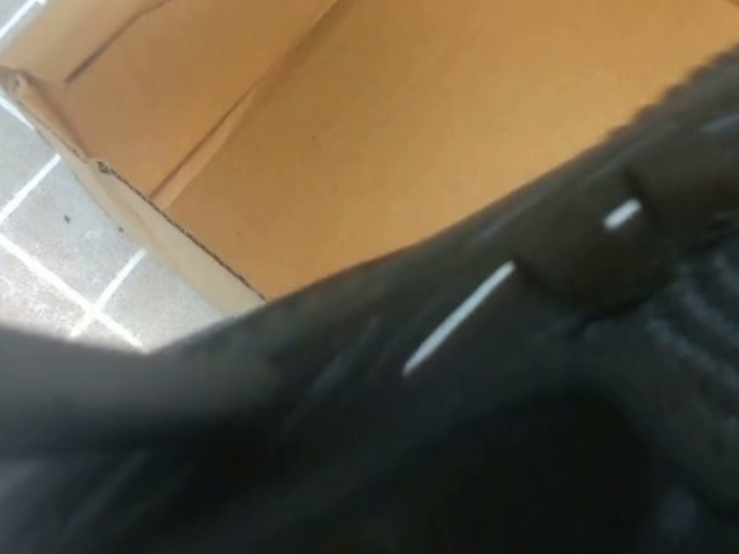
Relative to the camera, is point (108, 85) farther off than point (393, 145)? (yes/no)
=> No
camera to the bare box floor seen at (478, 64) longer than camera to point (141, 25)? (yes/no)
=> Yes
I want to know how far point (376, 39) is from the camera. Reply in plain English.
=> I'd estimate 0.419 meters.
